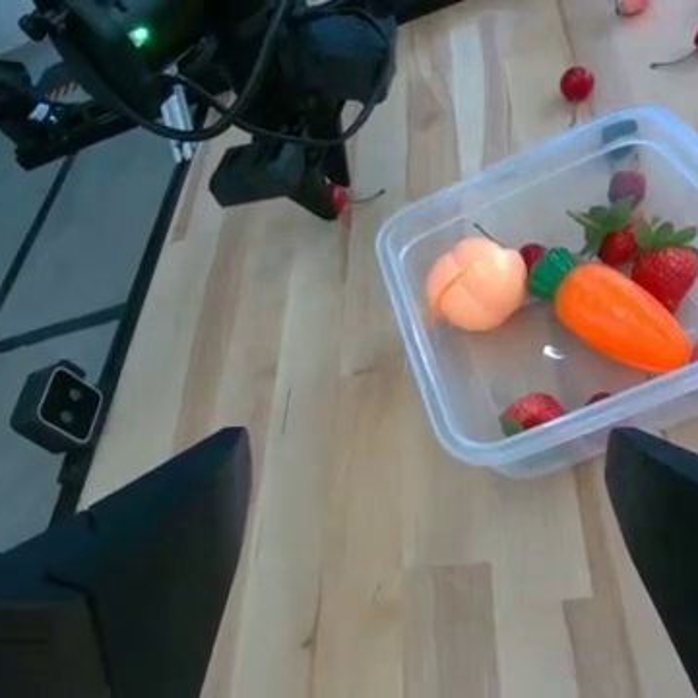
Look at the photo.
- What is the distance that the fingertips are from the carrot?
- 218mm
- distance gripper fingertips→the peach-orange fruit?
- 235mm
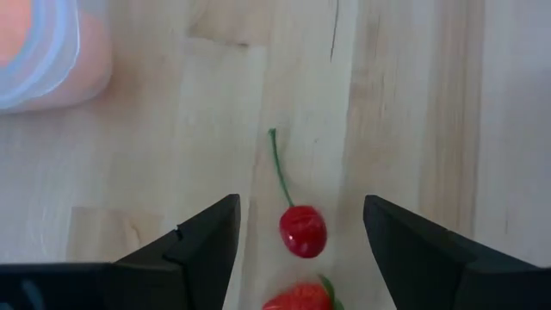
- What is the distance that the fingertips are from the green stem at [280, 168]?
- 42mm
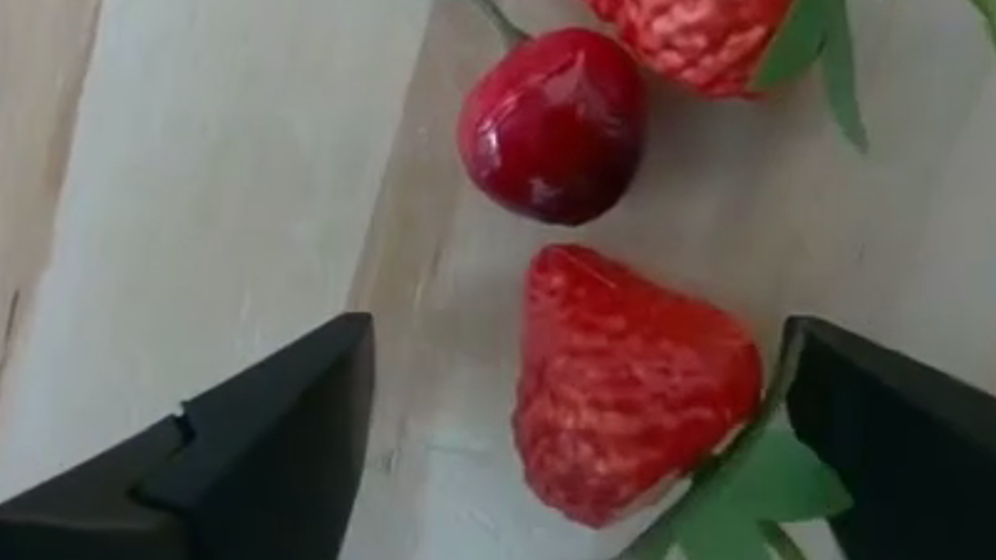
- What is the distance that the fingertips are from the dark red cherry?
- 32mm
